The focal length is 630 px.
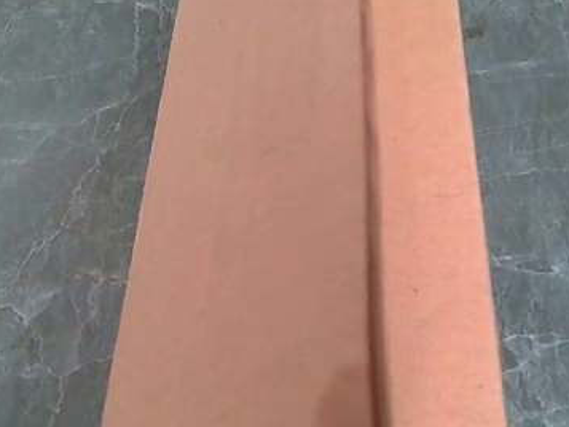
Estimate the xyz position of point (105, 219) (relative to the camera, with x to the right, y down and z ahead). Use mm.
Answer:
(-58, 2, 207)

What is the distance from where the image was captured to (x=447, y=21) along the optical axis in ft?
0.271

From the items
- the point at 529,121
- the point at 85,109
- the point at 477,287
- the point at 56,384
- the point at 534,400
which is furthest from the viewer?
the point at 85,109

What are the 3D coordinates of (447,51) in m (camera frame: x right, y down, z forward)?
(0.020, -0.020, 0.080)

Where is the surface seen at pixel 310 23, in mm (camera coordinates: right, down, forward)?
(3, -24, 83)

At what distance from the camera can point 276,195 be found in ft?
0.229

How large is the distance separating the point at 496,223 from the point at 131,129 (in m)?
0.128

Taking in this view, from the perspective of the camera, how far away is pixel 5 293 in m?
0.197

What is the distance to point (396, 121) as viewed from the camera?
0.074 meters

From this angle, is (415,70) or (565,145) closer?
(415,70)

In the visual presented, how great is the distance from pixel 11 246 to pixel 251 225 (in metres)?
0.163

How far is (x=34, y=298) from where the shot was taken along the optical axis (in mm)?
194

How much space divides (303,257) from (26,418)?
0.462ft

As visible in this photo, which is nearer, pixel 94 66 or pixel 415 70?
pixel 415 70

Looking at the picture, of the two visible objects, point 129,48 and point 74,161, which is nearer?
point 74,161

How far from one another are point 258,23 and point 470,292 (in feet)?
0.144

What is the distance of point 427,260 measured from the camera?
2.56 inches

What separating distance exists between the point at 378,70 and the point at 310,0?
0.048 feet

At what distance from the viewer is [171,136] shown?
0.075m

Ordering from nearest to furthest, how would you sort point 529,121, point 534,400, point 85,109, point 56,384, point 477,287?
point 477,287 → point 534,400 → point 56,384 → point 529,121 → point 85,109

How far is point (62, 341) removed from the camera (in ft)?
0.604

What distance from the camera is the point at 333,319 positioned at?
0.203ft
